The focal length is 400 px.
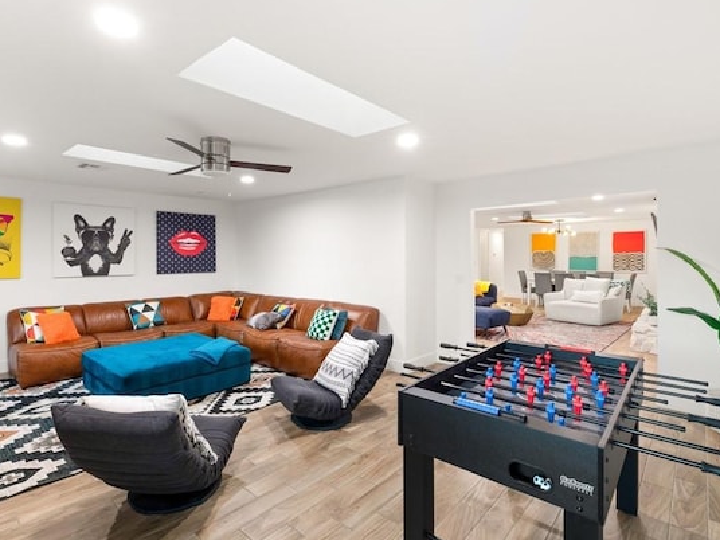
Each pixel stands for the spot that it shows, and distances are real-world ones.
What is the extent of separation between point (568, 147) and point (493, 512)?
9.91 ft

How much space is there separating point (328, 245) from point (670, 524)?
14.2ft

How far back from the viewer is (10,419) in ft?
10.9

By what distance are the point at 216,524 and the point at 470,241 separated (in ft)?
13.5

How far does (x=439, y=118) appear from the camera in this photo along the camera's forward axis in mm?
2882

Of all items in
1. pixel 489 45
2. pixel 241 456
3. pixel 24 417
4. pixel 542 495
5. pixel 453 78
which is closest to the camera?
pixel 542 495

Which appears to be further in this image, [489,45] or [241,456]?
[241,456]

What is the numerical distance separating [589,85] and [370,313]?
3.23m

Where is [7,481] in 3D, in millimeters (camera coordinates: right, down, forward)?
(-2255, 1352, 2441)

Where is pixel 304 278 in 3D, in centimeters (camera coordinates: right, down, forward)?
(-85, 13, 595)

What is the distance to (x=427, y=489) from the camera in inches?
70.8

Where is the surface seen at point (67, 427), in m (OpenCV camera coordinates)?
(-1.38, 0.75, 1.82)

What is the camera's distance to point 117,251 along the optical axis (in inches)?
222

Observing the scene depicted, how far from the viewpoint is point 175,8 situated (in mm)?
1563

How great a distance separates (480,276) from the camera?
41.6ft

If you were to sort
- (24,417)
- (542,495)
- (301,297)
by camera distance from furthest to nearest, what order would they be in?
(301,297)
(24,417)
(542,495)

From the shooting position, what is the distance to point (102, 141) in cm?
330

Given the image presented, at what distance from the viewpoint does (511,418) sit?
4.93 feet

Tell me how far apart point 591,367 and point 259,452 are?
7.51 ft

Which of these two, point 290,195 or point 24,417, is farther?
point 290,195

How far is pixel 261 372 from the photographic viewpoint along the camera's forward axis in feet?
15.8

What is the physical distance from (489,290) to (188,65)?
7.43 meters

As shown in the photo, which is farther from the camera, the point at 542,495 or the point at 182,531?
the point at 182,531
